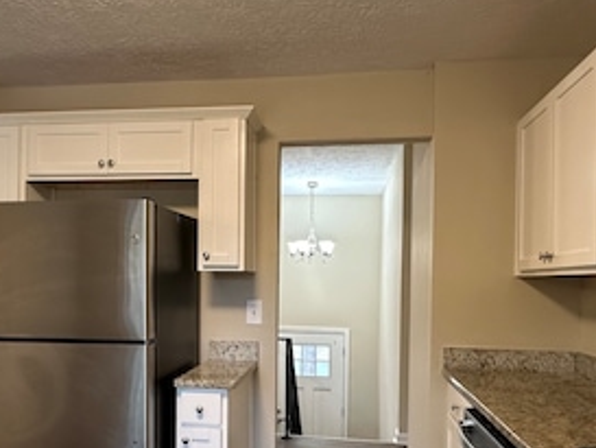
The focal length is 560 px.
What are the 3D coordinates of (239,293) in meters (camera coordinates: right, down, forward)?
(-0.34, 0.40, 3.01)

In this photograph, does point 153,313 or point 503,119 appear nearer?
point 153,313

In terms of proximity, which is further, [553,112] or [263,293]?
[263,293]

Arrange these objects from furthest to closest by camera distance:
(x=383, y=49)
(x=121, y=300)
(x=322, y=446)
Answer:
(x=322, y=446) > (x=383, y=49) > (x=121, y=300)

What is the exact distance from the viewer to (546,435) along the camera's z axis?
5.39 feet

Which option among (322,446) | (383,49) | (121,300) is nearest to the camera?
(121,300)

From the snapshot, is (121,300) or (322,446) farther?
(322,446)

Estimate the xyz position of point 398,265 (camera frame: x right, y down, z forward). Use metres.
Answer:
(0.85, 0.39, 4.89)

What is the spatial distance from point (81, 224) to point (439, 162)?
5.83ft

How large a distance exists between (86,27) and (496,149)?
6.71 ft

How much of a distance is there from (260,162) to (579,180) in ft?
5.12

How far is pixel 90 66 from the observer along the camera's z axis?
9.70 ft

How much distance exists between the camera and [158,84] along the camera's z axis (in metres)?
3.17

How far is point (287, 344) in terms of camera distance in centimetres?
599

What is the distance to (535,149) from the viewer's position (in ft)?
8.61

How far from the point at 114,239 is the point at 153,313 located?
0.35m

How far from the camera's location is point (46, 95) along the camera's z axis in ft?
10.6

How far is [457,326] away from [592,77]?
1.32 m

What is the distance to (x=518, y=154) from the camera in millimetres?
2866

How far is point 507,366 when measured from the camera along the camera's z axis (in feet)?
9.18

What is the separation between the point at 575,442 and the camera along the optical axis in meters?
1.60

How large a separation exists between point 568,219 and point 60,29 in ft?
7.48

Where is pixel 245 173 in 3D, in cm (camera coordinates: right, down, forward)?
(-27, -23, 277)
